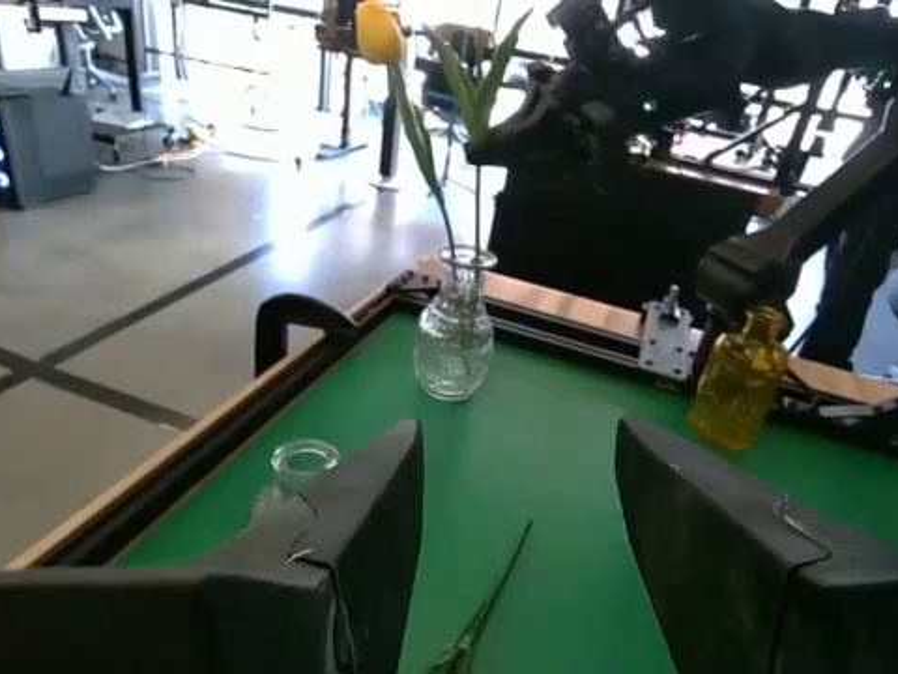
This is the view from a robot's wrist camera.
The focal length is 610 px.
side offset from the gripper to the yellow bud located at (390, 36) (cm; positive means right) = -6.8
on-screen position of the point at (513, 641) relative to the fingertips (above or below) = below
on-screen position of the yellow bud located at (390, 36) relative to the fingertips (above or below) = above
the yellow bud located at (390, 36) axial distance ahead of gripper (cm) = 40.7
